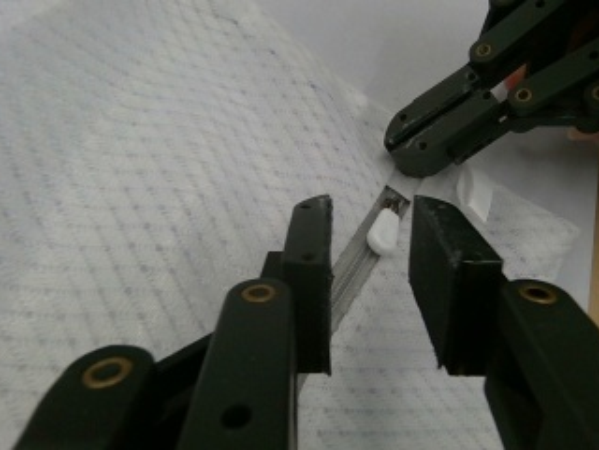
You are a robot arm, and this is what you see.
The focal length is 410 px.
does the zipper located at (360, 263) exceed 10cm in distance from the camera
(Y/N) Y
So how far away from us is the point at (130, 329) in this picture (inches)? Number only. 4.5
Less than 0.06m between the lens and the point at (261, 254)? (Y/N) N
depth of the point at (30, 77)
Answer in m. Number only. 0.132
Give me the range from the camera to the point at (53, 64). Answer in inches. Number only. 5.4
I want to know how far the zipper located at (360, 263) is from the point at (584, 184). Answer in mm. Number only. 140
